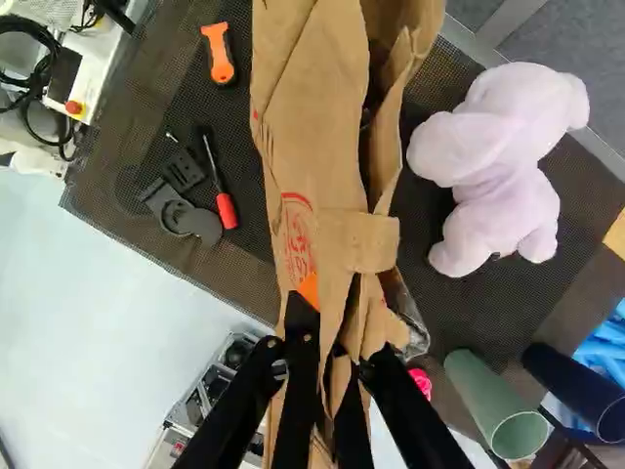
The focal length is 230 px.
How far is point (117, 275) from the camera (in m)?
1.133
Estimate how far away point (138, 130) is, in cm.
41.9
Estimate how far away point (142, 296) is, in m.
1.149
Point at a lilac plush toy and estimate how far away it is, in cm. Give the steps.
Position in the image: (503, 165)
Edge pixels: (486, 70), (520, 254)
Size in the image = sqrt((520 - 486)^2 + (254 - 70)^2) = 187 px
Physical size ≈ 25.3 cm
Depth = focal length * physical size / size in the image = 230 * 25.3 / 187 = 31.1 cm
